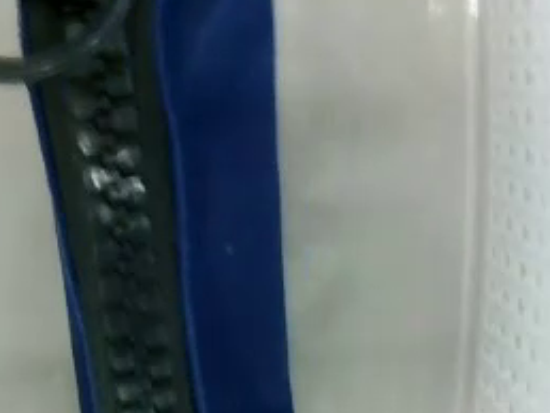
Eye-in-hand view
Of pixel (499,411) and pixel (175,341), the more remote from the camera is pixel (499,411).
Of pixel (133,73) and pixel (455,167), the more distant from the viewpoint is pixel (455,167).
The picture puts pixel (506,405) at a depth of 25.3 cm.
